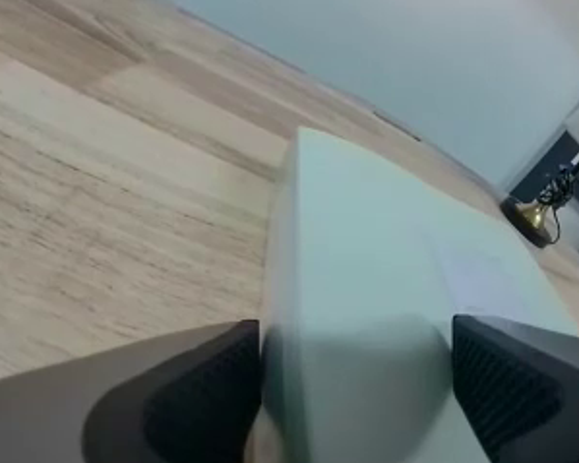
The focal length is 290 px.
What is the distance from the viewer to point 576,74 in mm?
609

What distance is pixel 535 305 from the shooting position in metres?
0.128

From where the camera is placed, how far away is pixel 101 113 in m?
0.182

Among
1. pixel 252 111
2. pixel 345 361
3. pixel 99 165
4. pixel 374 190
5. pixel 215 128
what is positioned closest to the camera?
pixel 345 361

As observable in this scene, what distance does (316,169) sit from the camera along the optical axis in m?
0.124

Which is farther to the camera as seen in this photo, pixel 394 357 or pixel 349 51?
pixel 349 51

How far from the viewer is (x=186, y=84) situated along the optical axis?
10.21 inches

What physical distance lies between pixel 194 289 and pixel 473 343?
11.6 cm

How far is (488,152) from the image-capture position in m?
0.871

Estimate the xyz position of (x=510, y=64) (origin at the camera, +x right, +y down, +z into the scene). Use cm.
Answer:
(68.3, -52.0, 65.4)

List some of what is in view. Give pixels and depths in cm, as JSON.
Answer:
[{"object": "folder", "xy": [361, 268], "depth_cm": 10.4}]

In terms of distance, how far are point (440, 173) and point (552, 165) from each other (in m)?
0.863

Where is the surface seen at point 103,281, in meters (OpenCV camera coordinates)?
(-0.079, 0.023, 0.121)

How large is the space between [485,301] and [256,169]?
0.571ft

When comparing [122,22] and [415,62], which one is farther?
[415,62]

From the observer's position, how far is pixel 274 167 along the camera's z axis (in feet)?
0.762

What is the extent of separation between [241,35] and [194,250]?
0.827 m

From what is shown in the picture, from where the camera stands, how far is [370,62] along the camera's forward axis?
74.2cm
